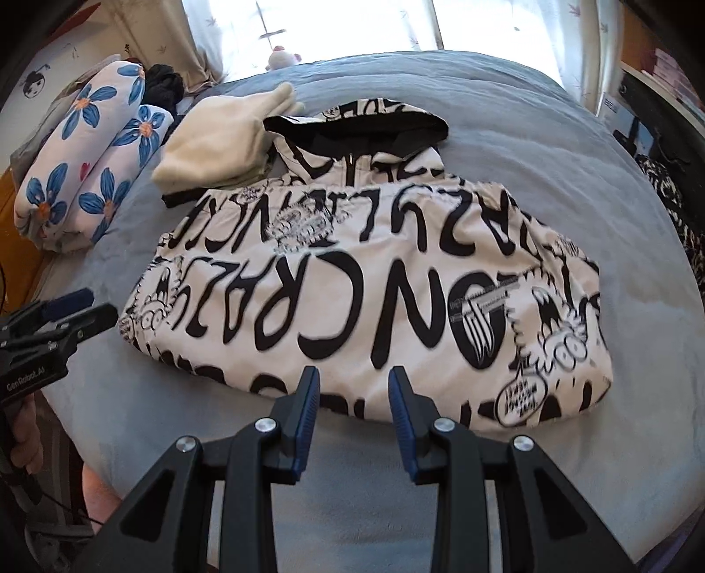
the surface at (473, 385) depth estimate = 0.197 m
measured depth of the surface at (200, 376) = 0.257 m
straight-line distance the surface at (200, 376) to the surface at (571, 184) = 0.594 m
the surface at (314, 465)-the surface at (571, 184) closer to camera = the surface at (314, 465)
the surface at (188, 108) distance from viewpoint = 0.823 m
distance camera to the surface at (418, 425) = 0.076 m
